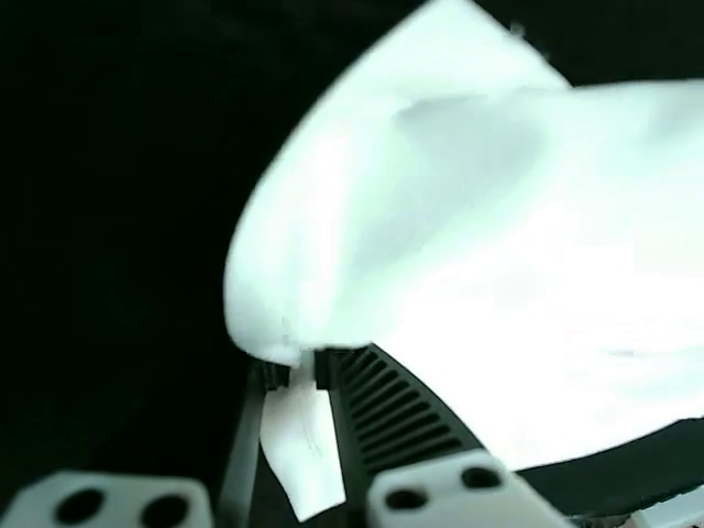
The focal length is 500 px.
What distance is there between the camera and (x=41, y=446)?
16.5cm

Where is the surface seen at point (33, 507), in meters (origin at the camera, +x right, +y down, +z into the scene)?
(-0.041, 0.034, 0.067)

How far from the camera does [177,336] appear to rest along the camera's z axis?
0.142 m

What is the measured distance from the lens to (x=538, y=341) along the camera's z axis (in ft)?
0.519

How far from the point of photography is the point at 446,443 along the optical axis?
0.282ft

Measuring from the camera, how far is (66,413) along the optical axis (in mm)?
156

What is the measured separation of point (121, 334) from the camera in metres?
0.139

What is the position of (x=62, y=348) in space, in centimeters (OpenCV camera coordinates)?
(-7.7, 2.5, 13.9)

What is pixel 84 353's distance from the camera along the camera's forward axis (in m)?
0.141

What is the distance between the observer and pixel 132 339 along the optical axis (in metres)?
0.140

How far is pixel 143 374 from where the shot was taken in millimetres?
150
